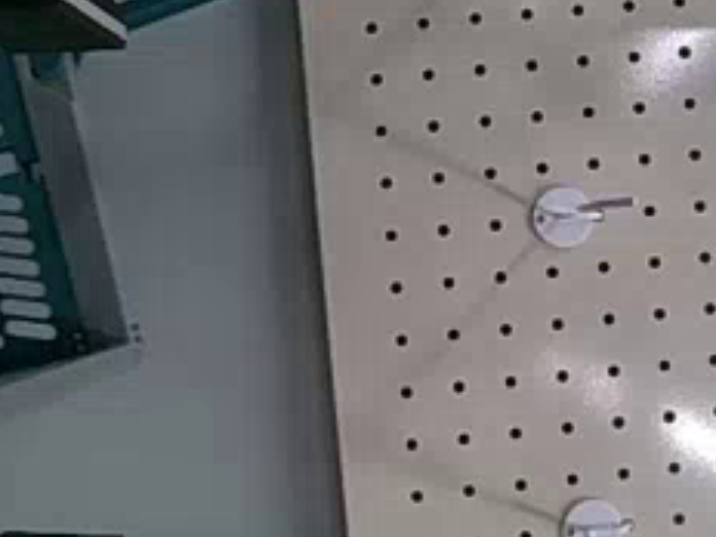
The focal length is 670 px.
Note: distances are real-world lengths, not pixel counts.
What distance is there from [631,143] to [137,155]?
286 millimetres

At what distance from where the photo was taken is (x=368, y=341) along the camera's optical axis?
14.64 inches

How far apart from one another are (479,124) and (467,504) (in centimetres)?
21.2

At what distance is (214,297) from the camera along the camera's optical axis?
0.411m

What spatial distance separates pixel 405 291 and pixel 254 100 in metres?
0.147

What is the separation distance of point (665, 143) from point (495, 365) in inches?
6.17

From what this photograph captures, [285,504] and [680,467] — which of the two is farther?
[285,504]

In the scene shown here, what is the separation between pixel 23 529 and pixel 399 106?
1.095 feet

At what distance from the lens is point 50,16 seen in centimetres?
12.8

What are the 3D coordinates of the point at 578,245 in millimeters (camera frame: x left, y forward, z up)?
(-123, 360, 13)

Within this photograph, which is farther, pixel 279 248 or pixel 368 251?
pixel 279 248

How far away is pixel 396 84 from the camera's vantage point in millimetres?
375

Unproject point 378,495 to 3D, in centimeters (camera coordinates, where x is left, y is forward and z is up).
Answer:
(-1.2, 36.8, -12.7)

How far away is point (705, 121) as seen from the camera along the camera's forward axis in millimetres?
354

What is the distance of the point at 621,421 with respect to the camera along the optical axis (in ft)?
1.165

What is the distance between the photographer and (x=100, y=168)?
0.421m

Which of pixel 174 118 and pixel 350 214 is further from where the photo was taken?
pixel 174 118

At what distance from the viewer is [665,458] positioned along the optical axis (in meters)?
0.351

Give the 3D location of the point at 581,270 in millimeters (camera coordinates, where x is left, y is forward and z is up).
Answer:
(-125, 359, -1)

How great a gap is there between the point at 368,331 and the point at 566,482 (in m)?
0.139

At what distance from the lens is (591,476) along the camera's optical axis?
0.355 m
